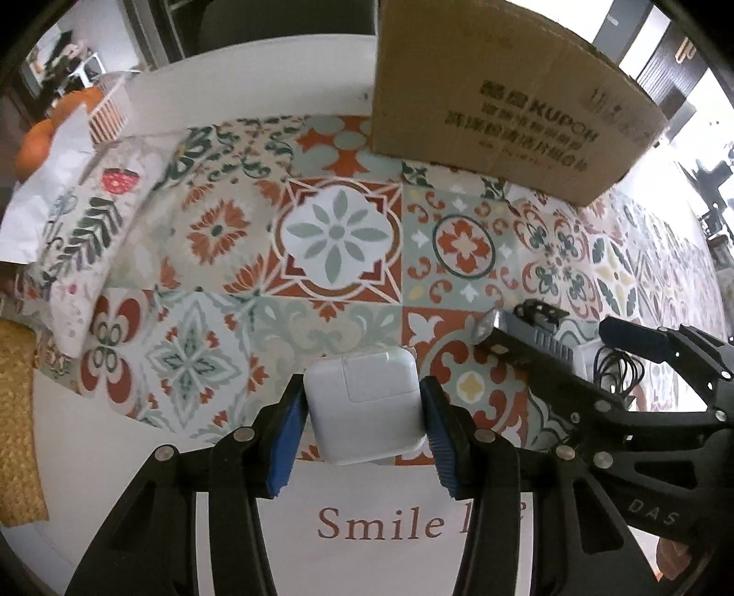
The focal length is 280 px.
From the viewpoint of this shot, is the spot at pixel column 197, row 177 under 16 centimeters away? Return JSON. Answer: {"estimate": false}
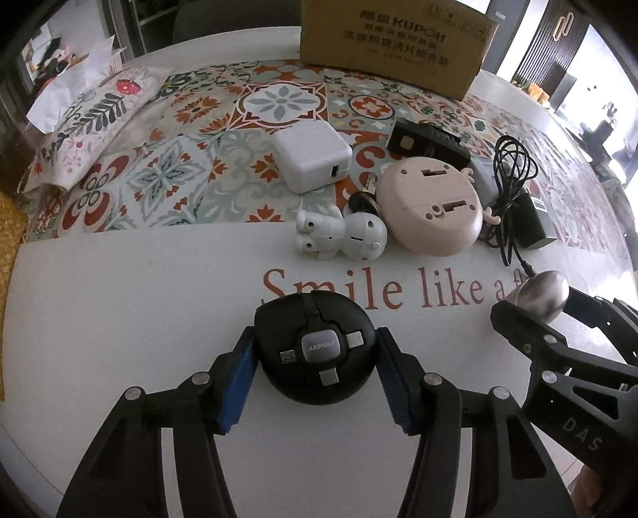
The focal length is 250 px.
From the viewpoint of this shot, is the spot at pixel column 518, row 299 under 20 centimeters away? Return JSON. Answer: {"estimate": true}
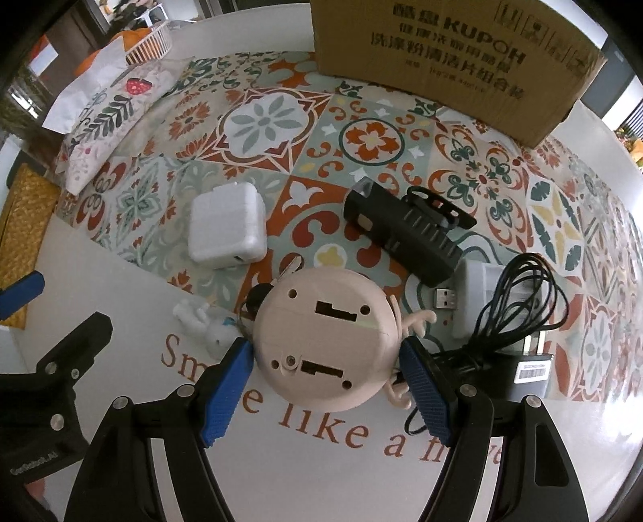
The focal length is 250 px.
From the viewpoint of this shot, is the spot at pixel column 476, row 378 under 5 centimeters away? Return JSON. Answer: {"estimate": false}
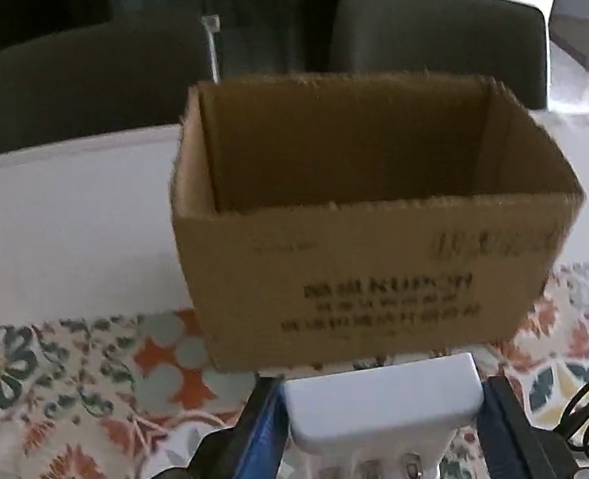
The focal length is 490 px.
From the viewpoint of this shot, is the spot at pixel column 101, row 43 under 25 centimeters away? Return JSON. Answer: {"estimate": false}
